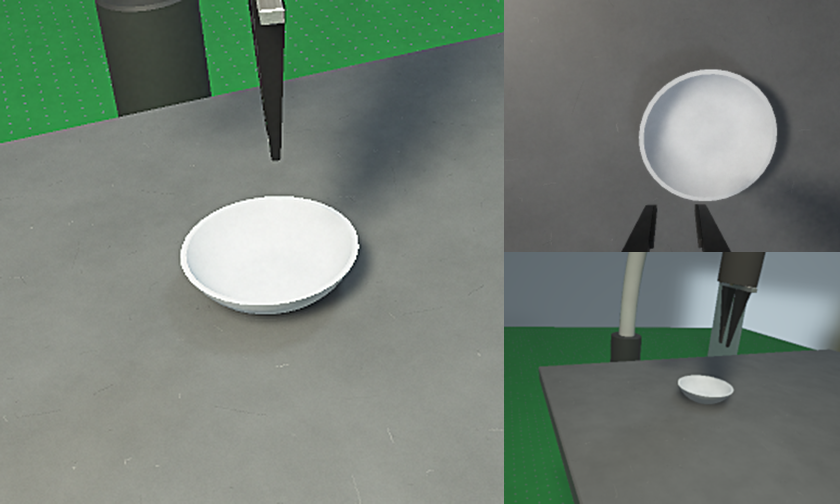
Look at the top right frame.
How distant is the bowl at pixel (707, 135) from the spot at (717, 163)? 24 mm
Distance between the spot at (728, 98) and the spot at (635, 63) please 72 mm
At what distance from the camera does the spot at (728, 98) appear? 241 mm
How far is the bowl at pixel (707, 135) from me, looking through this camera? 251 mm
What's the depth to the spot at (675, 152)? 252 mm
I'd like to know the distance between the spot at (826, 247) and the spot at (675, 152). 164 mm
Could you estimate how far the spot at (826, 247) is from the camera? 288 mm
